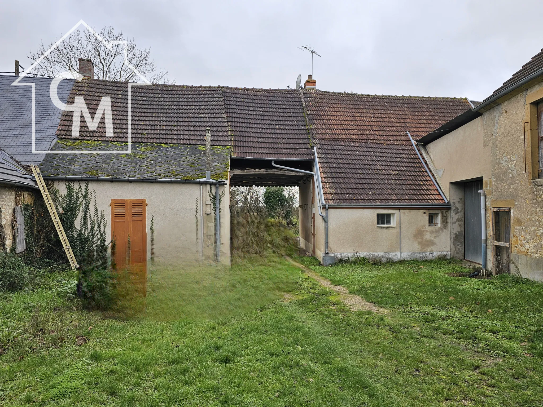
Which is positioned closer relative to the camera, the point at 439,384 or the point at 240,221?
the point at 439,384

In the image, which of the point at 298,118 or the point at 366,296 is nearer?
the point at 366,296

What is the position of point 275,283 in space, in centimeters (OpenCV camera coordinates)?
(10, 188, 816)

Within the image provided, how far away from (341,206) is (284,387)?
9.06 metres

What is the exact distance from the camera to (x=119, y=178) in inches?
388

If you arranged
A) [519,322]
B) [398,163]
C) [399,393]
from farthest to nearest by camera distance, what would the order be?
[398,163], [519,322], [399,393]

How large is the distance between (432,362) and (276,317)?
2.57 metres

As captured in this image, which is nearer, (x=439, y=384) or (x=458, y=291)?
(x=439, y=384)

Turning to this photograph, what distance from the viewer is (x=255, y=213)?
9953mm

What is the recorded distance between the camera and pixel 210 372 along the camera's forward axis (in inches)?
161

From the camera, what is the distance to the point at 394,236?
496 inches

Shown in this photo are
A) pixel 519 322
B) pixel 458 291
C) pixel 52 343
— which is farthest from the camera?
pixel 458 291

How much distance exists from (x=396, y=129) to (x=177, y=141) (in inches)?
381

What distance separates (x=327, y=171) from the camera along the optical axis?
43.8ft

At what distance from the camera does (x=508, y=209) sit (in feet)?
30.0

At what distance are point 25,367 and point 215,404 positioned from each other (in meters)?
2.41

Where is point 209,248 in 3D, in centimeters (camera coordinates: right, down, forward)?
(-183, 135, 1032)

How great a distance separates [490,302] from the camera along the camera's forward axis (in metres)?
6.87

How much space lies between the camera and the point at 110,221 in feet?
33.1

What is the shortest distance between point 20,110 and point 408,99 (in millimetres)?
17046

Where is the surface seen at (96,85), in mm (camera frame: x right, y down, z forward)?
(-7578, -5100, 15086)

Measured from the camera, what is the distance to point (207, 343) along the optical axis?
16.0ft

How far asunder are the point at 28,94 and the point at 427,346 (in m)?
16.0
